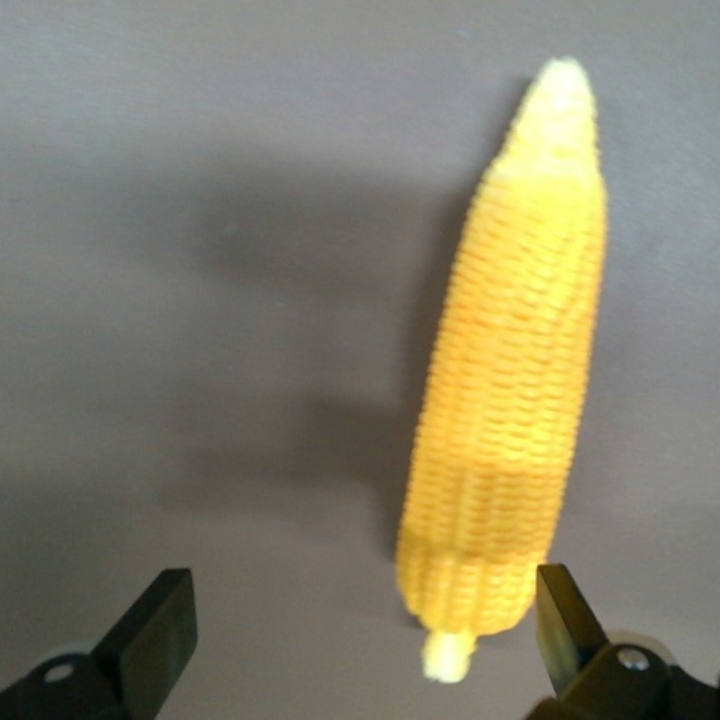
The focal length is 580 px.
- side offset from the gripper to the corn: right: 4.2 cm
- approach-axis distance from the jaw tips to the corn: 0.8 cm
